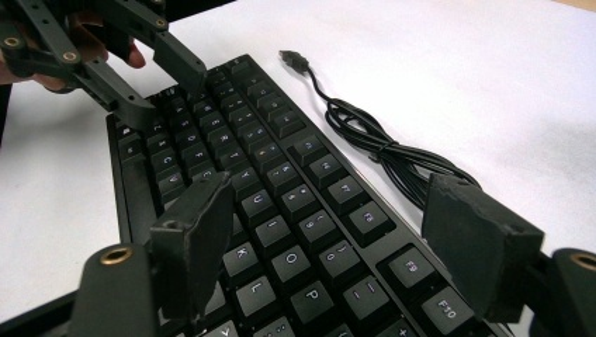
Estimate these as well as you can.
In camera coordinates, pixel (329, 275) has a depth of 5.0 in.
Relative to the camera, pixel (211, 242) sits at a depth of 3.1 in.
Between pixel (242, 61) and pixel (148, 20), the one closer to the camera is pixel (148, 20).
Of pixel (62, 59) and pixel (495, 235), the one farther from the camera is pixel (62, 59).
